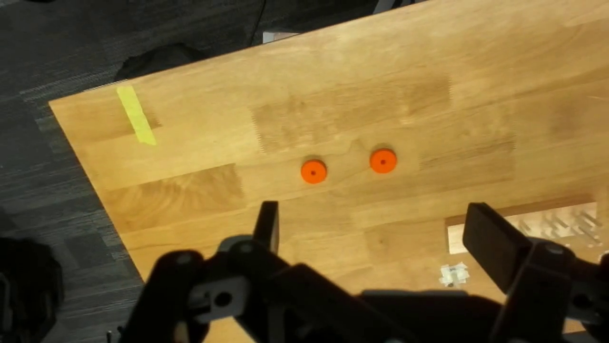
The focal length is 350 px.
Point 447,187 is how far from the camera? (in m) 0.52 m
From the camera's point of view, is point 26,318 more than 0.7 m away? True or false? true
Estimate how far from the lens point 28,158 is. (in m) 1.39 m
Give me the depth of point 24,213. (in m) 1.48 m
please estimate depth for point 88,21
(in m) 1.18 m
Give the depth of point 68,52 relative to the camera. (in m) 1.22 m
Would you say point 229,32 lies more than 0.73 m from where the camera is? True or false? true
